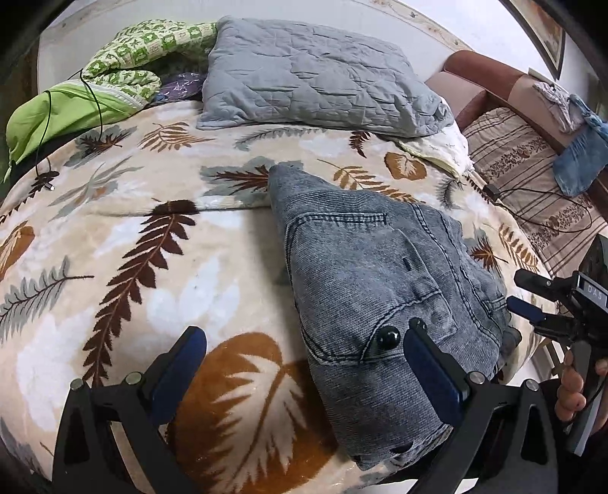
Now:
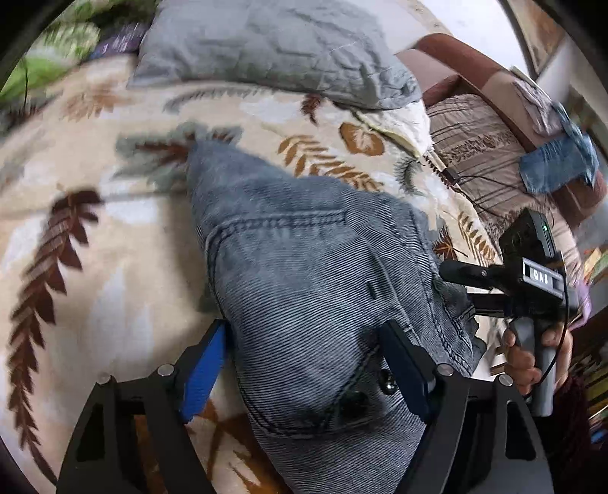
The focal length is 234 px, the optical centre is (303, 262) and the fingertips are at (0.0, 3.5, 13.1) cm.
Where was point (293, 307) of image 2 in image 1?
[345, 267]
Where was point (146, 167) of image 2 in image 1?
[230, 190]
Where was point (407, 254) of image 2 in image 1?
[436, 244]
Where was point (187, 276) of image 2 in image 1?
[267, 264]
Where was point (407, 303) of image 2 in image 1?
[437, 276]
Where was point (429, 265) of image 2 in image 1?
[458, 256]
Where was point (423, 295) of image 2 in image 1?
[451, 275]
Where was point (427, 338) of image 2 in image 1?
[456, 309]
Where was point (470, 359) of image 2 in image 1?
[499, 335]
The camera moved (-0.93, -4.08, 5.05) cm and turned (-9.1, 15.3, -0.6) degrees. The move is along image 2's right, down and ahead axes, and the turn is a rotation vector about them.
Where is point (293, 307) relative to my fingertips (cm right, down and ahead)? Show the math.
Match in image 1: (345, 267)
Lens distortion: small
Corrected for the turn = (345, 267) rotated by (9.1, -15.3, 0.6) degrees = (282, 230)
Shift in y = 230 − 307 = -77 px
Pixels from centre = 230 − 262 = -32 px
Depth = (focal length × move down − pixels from centre × move ahead) ÷ shift = (234 × (-4.08) − (-32) × 5.05) ÷ (-77) = (-954.72 − (-161.6)) ÷ (-77) = -793.12 ÷ (-77) = 10.3 cm
Right of the camera = (x − centre x) × depth ÷ focal length = (293 − 303) × 10.3 ÷ 234 = -0.4 cm
Down from the camera = (y − centre y) × depth ÷ focal length = (307 − 262) × 10.3 ÷ 234 = 2.0 cm
Offset = (right, down, depth) − fingertips = (-0.4, 2.0, 10.3) − (0.0, 3.5, 13.1) = (-0.4, -1.5, -2.8) cm
If I closed now, would that point be between the fingertips? no
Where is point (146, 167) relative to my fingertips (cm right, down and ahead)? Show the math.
Match in image 1: (230, 190)
Lens distortion: too large to triangulate
Estimated depth ≈ 16.4 cm
Right of the camera ≈ -14.2 cm
Down from the camera ≈ -8.6 cm
Offset = (right, down, depth) − fingertips = (-14.2, -8.6, 16.4) − (0.0, 3.5, 13.1) = (-14.2, -12.1, 3.3) cm
If I closed now, would that point be between the fingertips? no
